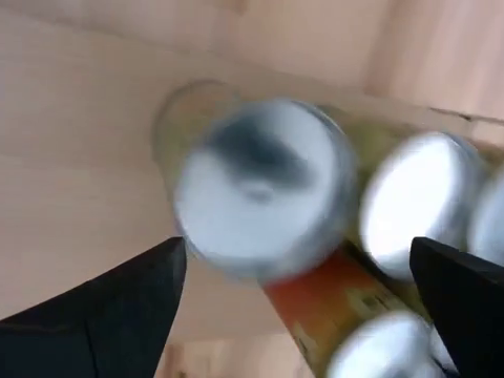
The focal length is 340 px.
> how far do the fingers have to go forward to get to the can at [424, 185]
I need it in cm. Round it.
5
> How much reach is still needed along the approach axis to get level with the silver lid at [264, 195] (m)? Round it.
0.02
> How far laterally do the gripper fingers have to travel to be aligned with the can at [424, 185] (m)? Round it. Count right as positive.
0.06
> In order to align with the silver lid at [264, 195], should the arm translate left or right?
left
